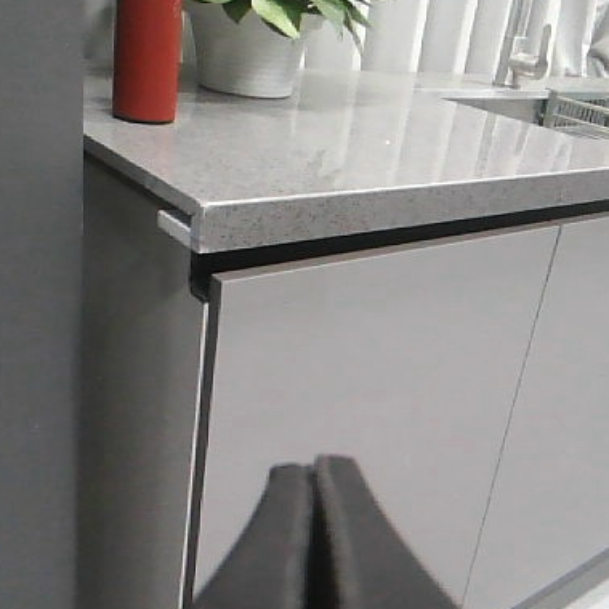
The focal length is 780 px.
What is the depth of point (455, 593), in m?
1.152
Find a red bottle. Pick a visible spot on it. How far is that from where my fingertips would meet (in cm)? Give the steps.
Where the fingertips would meet: at (320, 508), depth ≈ 11.7 cm
Red bottle: at (151, 64), depth ≈ 80.3 cm
Ahead = object depth - fingertip depth = 80.3 - 11.7 = 68.6 cm
Right of the fingertips ≈ -16.8 cm
Down from the fingertips ≈ -26.7 cm
Straight-line distance = sqrt(ahead^2 + right^2 + down^2) = sqrt(68.6^2 + (-16.8)^2 + (-26.7)^2) = 75.5 cm
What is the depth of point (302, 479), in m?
0.105
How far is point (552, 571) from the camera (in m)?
1.355
